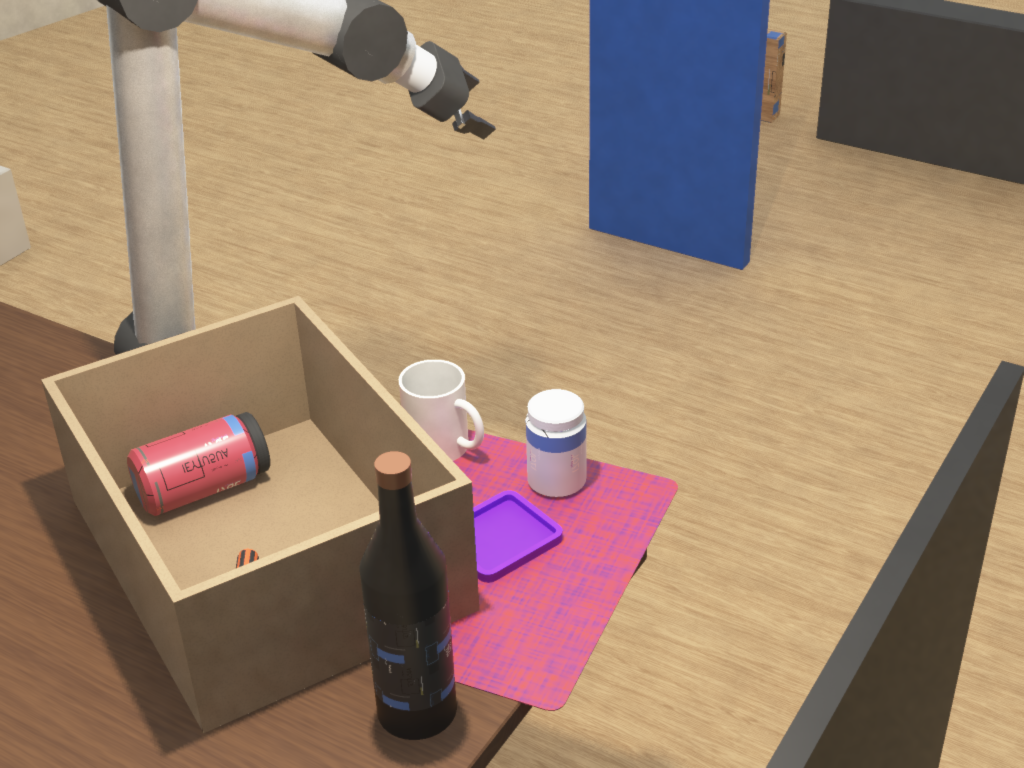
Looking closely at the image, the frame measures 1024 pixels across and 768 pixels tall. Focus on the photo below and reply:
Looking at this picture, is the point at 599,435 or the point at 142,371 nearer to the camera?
the point at 142,371

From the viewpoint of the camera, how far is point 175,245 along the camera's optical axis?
1597 millimetres

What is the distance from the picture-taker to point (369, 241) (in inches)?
143.13

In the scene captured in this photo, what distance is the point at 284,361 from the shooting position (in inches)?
66.44

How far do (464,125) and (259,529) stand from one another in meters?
0.549

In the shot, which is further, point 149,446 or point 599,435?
point 599,435

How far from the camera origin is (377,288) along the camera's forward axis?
3.453 meters

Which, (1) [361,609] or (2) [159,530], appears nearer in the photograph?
(1) [361,609]

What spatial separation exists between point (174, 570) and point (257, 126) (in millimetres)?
2840

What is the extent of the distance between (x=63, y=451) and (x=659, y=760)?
113.6 cm

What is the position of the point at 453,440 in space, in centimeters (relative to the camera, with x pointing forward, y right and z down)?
(166.6, -6.7, 6.5)

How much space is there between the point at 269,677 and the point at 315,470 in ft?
1.144

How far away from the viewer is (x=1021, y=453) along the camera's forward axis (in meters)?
2.879

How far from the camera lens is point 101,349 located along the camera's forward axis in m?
1.895

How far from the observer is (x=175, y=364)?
1.610m

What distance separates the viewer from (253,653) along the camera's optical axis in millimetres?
1344

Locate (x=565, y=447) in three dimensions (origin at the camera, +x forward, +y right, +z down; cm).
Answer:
(157.6, 5.8, 6.9)
